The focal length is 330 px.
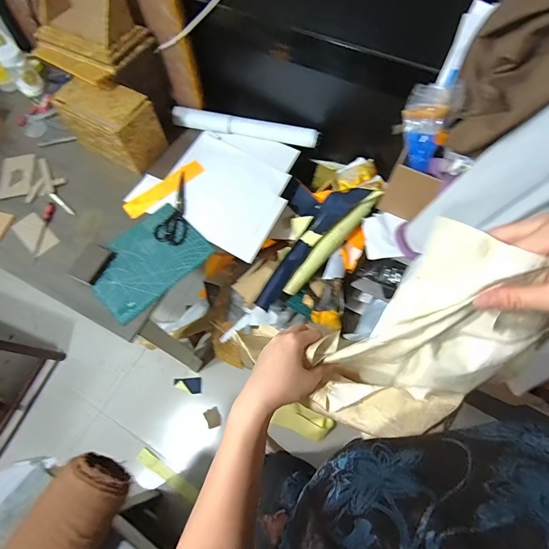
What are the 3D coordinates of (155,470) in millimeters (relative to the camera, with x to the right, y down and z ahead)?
(-478, 785, 1344)

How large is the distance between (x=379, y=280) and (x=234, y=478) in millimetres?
729

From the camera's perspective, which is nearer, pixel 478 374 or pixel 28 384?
pixel 478 374

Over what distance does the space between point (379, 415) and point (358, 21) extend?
0.75 m

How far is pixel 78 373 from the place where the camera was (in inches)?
56.45

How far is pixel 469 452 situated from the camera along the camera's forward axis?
26.5 centimetres

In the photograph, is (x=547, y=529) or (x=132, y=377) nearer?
(x=547, y=529)

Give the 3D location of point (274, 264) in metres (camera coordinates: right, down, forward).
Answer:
(0.001, -0.030, 1.034)

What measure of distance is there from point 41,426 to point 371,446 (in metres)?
1.55

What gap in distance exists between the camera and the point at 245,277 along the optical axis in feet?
3.47

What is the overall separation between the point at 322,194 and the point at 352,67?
1.221 feet

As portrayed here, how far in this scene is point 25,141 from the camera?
1055mm

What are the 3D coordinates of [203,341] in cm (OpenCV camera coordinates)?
(-30.3, 28.7, 143.7)

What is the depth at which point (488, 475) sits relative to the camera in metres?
0.23

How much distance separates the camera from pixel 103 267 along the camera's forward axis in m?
0.85

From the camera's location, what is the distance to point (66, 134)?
1.04 meters

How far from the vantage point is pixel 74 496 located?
56.0 centimetres

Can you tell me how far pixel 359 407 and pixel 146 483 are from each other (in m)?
1.27

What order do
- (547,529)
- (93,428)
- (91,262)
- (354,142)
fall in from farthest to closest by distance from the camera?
(93,428) → (354,142) → (91,262) → (547,529)

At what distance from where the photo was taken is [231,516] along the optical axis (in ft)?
1.07

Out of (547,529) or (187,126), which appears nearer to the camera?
(547,529)

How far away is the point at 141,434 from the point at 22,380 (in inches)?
22.27

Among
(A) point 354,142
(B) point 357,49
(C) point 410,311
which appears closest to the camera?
(C) point 410,311
